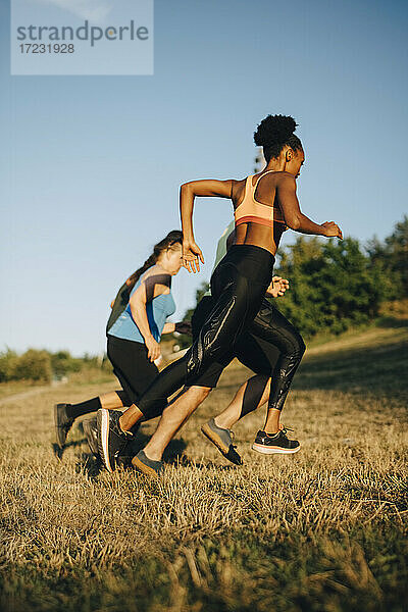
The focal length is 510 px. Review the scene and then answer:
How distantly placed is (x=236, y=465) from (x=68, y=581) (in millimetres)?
2348

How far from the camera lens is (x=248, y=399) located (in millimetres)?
4074

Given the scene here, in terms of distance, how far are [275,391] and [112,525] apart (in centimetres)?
179

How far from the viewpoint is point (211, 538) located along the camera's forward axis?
2.18m

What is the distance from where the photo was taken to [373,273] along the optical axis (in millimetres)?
38781

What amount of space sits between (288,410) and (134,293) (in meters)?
4.22

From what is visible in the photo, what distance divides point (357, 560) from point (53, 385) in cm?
2604

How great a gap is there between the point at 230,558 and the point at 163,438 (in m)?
1.55

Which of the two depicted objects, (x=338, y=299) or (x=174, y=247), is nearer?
(x=174, y=247)

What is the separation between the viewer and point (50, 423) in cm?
817

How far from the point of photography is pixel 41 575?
1.94 metres

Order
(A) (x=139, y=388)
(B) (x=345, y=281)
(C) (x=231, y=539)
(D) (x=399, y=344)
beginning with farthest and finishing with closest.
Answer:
1. (B) (x=345, y=281)
2. (D) (x=399, y=344)
3. (A) (x=139, y=388)
4. (C) (x=231, y=539)

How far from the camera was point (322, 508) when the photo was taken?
7.84ft

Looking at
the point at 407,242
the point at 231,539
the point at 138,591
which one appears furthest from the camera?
the point at 407,242

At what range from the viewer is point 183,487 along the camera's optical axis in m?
3.04

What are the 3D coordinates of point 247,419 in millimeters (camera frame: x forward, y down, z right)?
(7445, 1673, 638)

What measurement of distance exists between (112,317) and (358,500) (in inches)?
121

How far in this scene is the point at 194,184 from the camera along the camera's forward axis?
348cm

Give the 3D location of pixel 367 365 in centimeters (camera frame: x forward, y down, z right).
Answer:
(1681, 198, 544)

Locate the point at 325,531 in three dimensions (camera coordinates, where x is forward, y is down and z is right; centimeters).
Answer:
(214, 95, 51)

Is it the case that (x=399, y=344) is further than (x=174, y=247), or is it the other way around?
(x=399, y=344)

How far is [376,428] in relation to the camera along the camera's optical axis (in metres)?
5.68

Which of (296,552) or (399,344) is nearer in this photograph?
(296,552)
